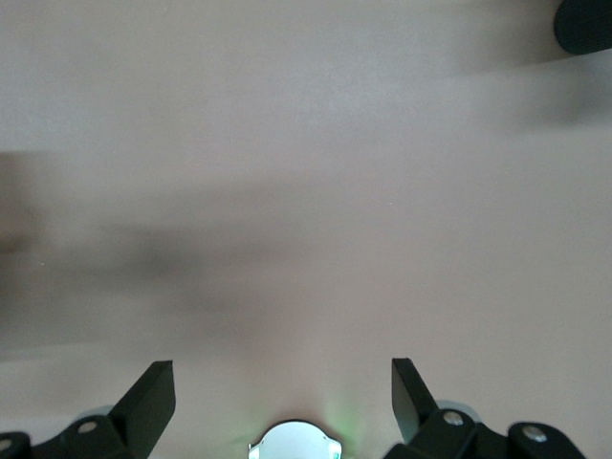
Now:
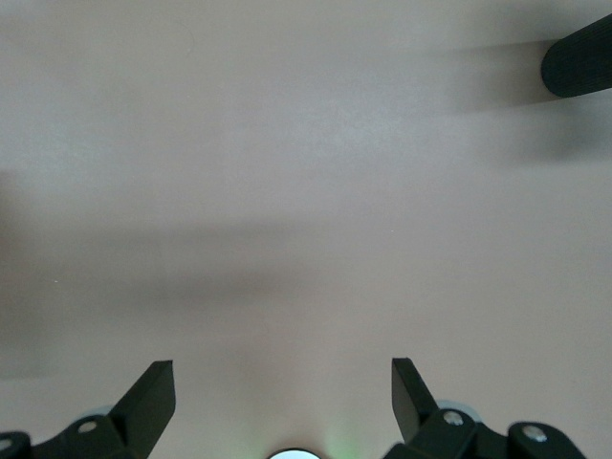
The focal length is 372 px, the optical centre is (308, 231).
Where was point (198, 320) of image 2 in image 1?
[192, 299]
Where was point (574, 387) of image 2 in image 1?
[571, 355]
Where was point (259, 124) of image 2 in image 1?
[247, 92]
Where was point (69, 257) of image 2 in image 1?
[54, 239]
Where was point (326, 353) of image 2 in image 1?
[324, 328]
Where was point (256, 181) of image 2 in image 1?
[246, 154]
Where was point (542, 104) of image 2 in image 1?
[553, 63]
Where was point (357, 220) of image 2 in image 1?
[353, 193]
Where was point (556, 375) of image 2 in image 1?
[554, 344]
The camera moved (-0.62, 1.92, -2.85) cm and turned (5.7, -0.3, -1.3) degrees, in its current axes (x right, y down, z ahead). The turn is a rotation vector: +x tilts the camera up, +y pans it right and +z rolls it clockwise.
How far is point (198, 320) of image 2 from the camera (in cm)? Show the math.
Same point in image 1: (192, 299)
Lens distortion: small
Without the rotation = (192, 299) rotated by (-5.7, 0.3, 1.3) degrees = (189, 335)
Shift in y = 335 - 320 = 15 px
Pixels from centre = 335 - 231 = 104 px
Depth = (focal length * move down - pixels from centre * move ahead) / shift = (372 * 1.92 - 104 * (-2.85)) / 15 = (714.24 - (-296.4)) / 15 = 1010.64 / 15 = 67.4 cm
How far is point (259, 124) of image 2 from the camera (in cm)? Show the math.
Same point in image 1: (247, 92)
Lens distortion: small
Without the rotation = (247, 92) rotated by (-5.7, 0.3, 1.3) degrees = (254, 132)
Shift in y = 132 - 124 = 8 px, too small to triangulate
Depth ≈ 61.9 cm
